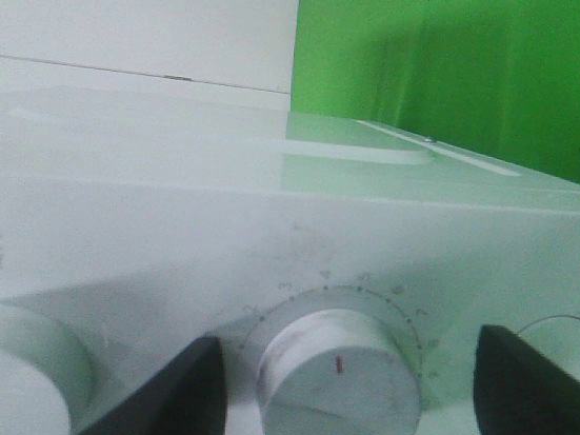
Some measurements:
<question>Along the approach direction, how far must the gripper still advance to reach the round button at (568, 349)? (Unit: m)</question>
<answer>~0.023 m</answer>
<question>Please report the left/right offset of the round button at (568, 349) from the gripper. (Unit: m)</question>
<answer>Right 0.064 m</answer>
